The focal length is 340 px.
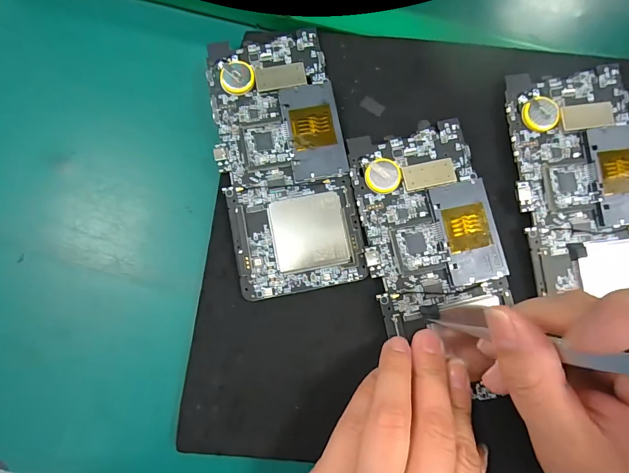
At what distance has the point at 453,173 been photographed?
0.651ft

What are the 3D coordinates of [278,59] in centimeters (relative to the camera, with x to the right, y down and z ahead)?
(-2.2, -10.8, 21.1)

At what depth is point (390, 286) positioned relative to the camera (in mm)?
192

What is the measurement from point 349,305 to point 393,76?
0.14 m

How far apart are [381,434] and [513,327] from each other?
67 millimetres

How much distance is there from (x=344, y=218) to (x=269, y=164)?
0.06 meters

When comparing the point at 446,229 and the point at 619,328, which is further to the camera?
the point at 446,229

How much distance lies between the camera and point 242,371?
19.0 cm

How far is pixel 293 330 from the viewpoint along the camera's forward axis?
19.4 centimetres

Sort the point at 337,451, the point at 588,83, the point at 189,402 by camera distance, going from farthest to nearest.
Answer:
the point at 588,83 → the point at 189,402 → the point at 337,451

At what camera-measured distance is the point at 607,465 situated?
0.403 feet

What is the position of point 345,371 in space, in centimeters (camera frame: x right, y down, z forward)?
(1.7, 7.4, 18.9)

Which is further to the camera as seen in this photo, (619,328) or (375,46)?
(375,46)

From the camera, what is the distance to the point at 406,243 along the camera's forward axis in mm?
196

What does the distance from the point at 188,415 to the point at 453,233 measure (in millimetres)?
175

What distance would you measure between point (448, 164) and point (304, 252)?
0.10 metres

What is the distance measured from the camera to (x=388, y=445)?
0.451ft

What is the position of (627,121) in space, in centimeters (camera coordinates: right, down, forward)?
(18.5, -6.8, 20.3)

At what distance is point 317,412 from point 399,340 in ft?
0.19

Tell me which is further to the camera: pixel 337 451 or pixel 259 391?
pixel 259 391

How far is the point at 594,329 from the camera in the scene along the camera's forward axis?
0.386 ft

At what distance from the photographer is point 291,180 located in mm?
201

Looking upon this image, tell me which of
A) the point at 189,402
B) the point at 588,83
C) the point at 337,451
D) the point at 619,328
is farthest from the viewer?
the point at 588,83
